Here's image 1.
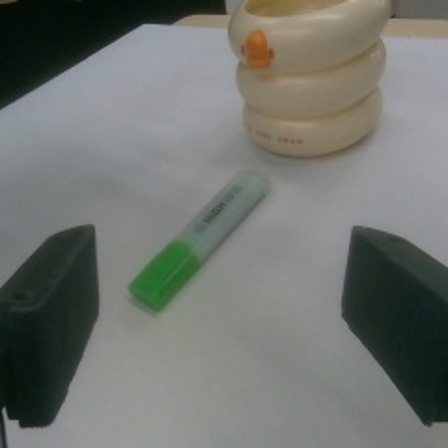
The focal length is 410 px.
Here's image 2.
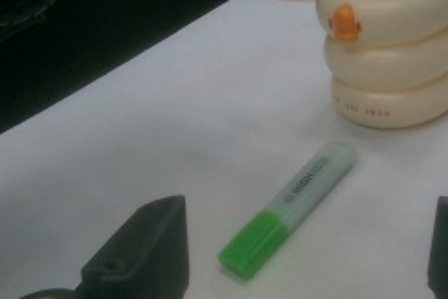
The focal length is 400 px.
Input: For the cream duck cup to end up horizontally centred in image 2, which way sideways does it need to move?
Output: left
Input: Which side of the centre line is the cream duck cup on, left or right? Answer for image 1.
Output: right
